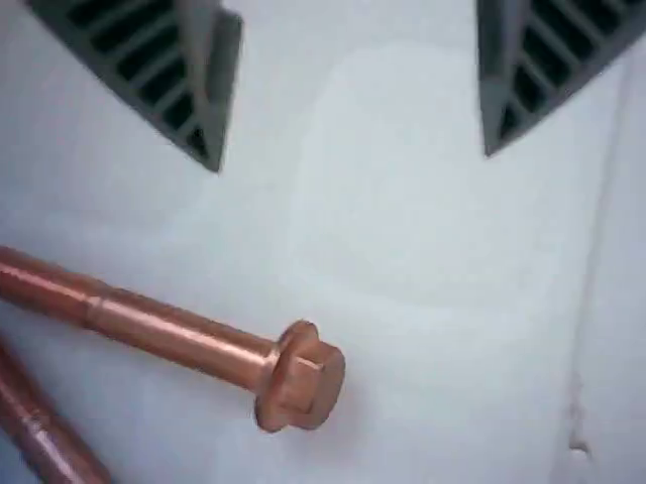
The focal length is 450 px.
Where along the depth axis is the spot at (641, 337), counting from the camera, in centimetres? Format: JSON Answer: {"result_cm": 18.2}
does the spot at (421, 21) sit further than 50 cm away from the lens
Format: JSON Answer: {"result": false}
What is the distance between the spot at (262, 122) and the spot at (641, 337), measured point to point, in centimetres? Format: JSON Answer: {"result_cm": 17.6}
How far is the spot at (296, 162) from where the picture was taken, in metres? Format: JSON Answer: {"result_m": 0.190}
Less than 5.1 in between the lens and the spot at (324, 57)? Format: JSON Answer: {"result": false}
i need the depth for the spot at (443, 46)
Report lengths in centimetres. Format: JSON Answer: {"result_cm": 18.2}
